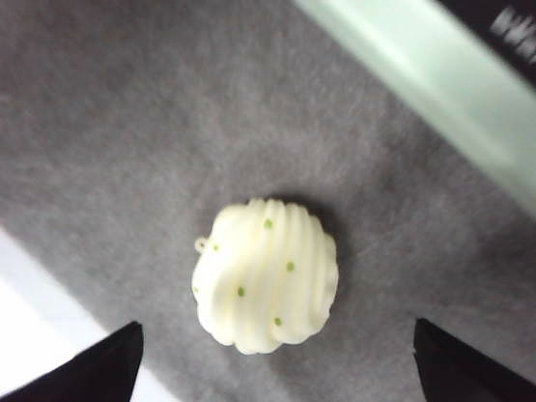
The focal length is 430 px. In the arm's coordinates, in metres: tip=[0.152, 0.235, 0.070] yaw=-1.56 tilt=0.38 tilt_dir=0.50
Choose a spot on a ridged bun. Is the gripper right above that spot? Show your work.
Ridged bun: pixel (266, 274)
Going straight down, the gripper lands at: (295, 313)
Gap right in the picture ≈ -0.010 m
Gap up in the picture ≈ 0.013 m
Picture right, in the arm's axes = (cos(yaw), sin(yaw)) = (cos(-1.56), sin(-1.56)) = (0.011, -1.000)
Picture up, in the arm's axes = (-sin(yaw), cos(yaw)) = (1.000, 0.011)
Move = gap right · picture right + gap up · picture up = -0.010 · (0.011, -1.000) + 0.013 · (1.000, 0.011) = (0.013, 0.010) m
Target = tip + move = (0.152, 0.235) + (0.013, 0.010) = (0.165, 0.245) m
Distance to move = √(0.013² + 0.010²) = 0.016 m
Lined up (within 0.02 m)? 0.016 < 0.02, so yes
